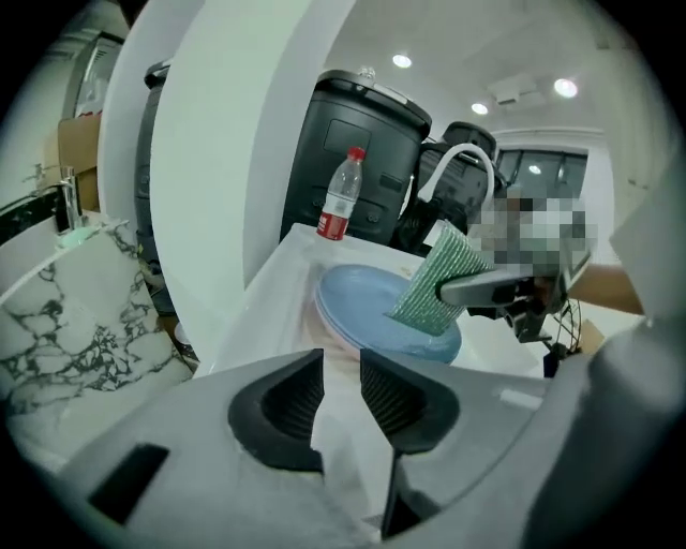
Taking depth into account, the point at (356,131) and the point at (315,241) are 18.7 inches apart.
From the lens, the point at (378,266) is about 15.6 inches away.
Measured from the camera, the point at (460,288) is 5.4 inches away.
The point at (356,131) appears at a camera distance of 19.1 inches.
